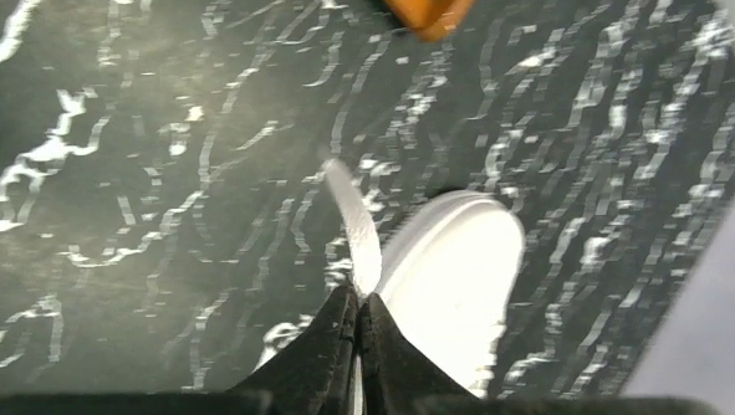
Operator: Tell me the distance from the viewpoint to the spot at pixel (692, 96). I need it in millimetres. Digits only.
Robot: 589
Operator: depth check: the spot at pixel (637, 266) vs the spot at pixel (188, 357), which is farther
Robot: spot at pixel (637, 266)
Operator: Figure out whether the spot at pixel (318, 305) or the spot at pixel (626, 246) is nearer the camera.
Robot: spot at pixel (318, 305)
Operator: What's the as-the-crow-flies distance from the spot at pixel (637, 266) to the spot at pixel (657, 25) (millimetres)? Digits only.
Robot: 268
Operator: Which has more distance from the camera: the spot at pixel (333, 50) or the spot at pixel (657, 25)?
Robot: spot at pixel (657, 25)
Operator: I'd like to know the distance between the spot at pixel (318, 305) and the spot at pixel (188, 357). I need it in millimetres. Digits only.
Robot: 97
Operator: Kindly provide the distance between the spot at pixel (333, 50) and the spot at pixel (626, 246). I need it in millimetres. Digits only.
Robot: 427
